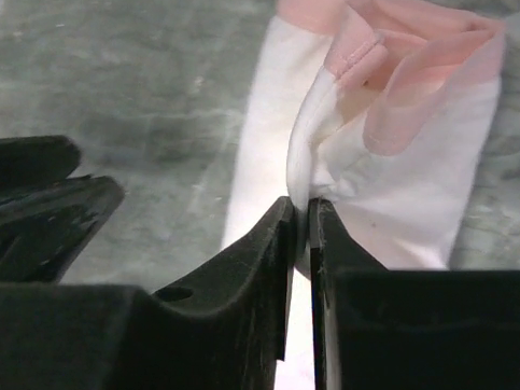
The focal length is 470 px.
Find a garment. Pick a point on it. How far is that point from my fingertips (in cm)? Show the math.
Where the fingertips would meet: at (304, 208), depth ~ 14.9 cm
Garment: at (373, 102), depth ~ 15.9 cm
Forward = object depth - fingertip depth = 15.9 - 14.9 = 1.0 cm
Right of the fingertips ~ 2.3 cm
Down from the fingertips ~ -3.5 cm
Total distance = sqrt(forward**2 + right**2 + down**2) = sqrt(1.0**2 + 2.3**2 + (-3.5)**2) = 4.3 cm
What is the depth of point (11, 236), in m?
0.122
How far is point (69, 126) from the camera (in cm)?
19.6
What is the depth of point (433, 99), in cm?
15.5
